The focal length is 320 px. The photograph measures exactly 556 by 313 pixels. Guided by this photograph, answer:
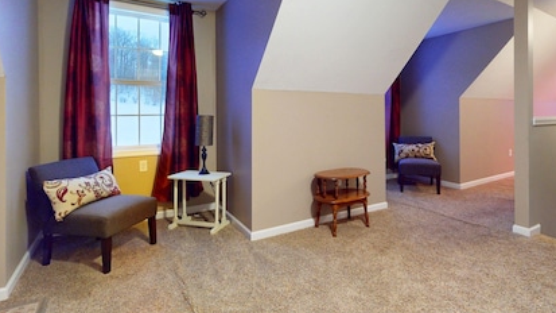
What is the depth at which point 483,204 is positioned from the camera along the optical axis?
386 cm

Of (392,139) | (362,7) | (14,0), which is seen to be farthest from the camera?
(392,139)

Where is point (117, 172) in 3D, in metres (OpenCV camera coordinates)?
(-1.58, 0.14, 3.41)

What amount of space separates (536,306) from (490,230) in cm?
135

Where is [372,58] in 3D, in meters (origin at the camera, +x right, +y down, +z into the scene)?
(0.97, -1.00, 3.20)

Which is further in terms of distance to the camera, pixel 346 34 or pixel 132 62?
pixel 132 62

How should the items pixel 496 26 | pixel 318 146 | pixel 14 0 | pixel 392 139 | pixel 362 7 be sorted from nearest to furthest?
pixel 14 0 < pixel 362 7 < pixel 318 146 < pixel 496 26 < pixel 392 139

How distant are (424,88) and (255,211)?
3.75 metres

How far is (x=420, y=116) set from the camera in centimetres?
519

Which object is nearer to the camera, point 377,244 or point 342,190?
point 377,244

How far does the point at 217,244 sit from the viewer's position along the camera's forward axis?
2.85m

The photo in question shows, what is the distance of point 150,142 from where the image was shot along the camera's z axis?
368 centimetres

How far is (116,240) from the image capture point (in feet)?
9.79

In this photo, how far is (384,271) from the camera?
7.39ft

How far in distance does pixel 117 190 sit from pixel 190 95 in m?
1.19

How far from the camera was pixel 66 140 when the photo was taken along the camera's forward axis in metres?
3.04

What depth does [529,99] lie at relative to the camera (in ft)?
8.75

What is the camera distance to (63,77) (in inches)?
123

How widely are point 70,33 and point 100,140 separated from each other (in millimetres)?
996

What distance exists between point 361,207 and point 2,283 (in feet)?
9.93

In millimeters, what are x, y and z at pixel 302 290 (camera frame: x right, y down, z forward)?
(163, 828, 2056)

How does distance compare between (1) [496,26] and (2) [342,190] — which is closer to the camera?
(2) [342,190]

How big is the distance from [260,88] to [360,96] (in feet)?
4.07
